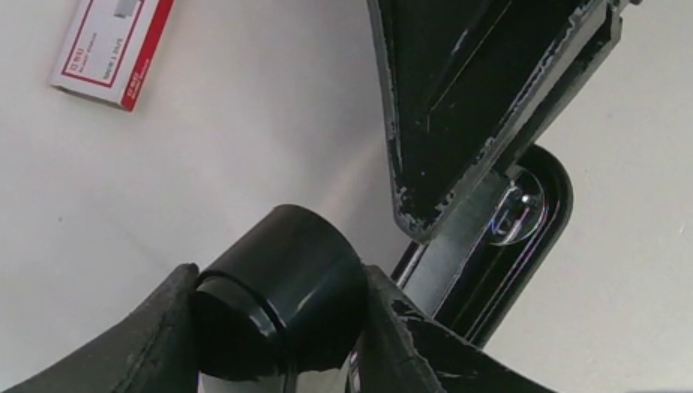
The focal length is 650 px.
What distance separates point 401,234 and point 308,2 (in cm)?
10.8

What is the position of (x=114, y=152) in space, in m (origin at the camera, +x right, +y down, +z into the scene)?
(-0.103, -0.020, 0.279)

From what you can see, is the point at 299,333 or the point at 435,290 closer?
the point at 299,333

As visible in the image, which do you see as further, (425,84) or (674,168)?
(674,168)

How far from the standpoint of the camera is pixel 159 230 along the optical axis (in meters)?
0.270

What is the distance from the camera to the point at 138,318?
4.14 inches

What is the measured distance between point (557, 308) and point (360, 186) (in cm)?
8.7

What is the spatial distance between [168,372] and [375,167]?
7.08 inches

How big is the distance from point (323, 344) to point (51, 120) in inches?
8.63

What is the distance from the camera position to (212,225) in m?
0.268

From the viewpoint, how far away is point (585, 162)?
0.253m

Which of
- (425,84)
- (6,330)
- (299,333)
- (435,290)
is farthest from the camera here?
(6,330)

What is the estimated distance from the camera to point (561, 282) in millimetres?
247

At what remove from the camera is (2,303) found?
0.273m

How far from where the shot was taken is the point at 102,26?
0.277 meters

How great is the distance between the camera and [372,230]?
10.18 inches

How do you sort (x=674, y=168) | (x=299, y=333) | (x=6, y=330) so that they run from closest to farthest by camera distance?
(x=299, y=333)
(x=674, y=168)
(x=6, y=330)

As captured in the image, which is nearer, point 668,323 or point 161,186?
point 668,323

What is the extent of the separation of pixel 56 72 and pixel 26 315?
0.355ft

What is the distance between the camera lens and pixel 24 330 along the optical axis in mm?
270

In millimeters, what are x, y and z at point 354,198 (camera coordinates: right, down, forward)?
(2, 1, 262)

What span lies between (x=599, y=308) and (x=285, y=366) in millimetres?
164

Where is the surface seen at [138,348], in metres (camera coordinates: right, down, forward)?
(-0.030, 0.022, 0.091)
